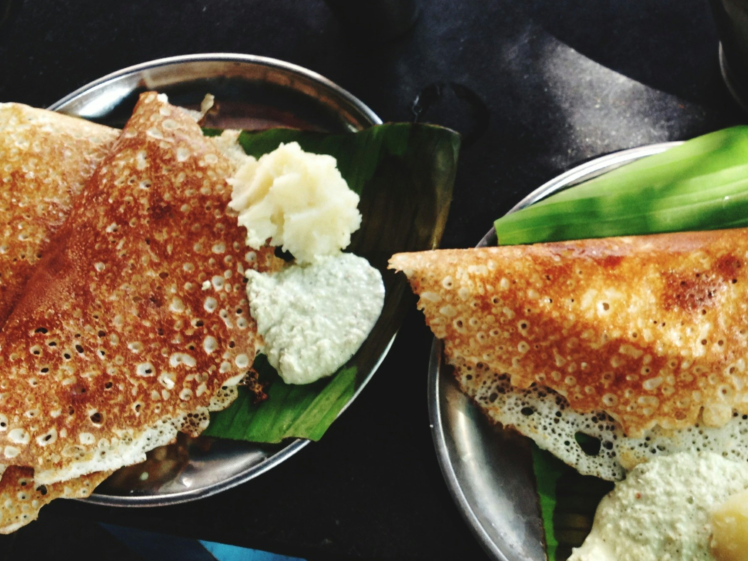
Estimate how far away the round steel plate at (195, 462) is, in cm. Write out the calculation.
Edge pixels: (206, 53), (206, 497)
Real size ≈ 21.2 cm
Size in the image = 497 − 53 = 444 px
Focal length ≈ 1090 px
Distance = focal length × real size / size in the image = 1090 × 21.2 / 444 = 52.0 cm
